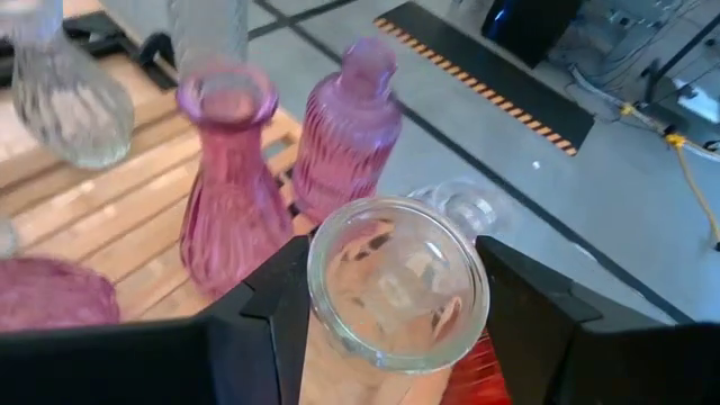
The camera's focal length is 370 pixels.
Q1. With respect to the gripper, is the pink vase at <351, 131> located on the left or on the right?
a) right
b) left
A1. b

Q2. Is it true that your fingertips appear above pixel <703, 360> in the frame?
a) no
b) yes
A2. b

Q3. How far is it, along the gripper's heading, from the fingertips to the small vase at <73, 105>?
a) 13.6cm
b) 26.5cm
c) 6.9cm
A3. a

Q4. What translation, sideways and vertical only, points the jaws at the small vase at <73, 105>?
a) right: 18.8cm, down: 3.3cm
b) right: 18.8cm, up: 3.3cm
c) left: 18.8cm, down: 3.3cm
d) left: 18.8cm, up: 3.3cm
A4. d

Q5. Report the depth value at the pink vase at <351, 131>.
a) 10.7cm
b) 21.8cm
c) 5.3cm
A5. b

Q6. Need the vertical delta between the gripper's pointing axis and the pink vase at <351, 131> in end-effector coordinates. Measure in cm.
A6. Up: 1.9cm

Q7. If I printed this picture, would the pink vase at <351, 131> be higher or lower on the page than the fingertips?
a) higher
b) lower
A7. a

